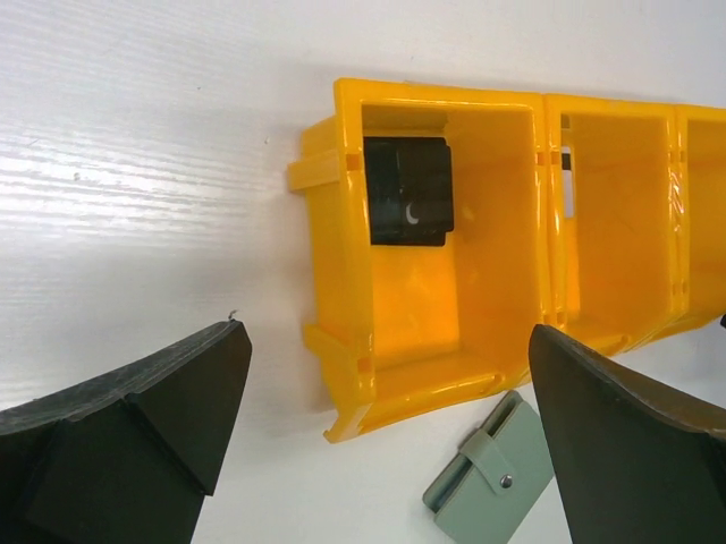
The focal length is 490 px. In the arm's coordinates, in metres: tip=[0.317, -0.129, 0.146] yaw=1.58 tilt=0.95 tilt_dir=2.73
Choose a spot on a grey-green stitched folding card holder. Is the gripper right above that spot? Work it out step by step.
Grey-green stitched folding card holder: at (481, 495)
Going straight down, the gripper lands at: (269, 296)
Gap right in the picture ≈ 0.143 m
Gap up in the picture ≈ -0.143 m
Picture right, in the arm's axes = (cos(yaw), sin(yaw)) = (cos(1.58), sin(1.58)) = (-0.009, 1.000)
Picture up, in the arm's axes = (-sin(yaw), cos(yaw)) = (-1.000, -0.009)
Move = gap right × picture right + gap up × picture up = 0.143 × (-0.009, 1.000) + (-0.143) × (-1.000, -0.009) = (0.142, 0.144) m
Target = tip + move = (0.317, -0.129) + (0.142, 0.144) = (0.459, 0.015) m
Length of the move = √(0.142² + 0.144²) = 0.202 m
Lined up (within 0.02 m)? 0.202 ≥ 0.02, so no
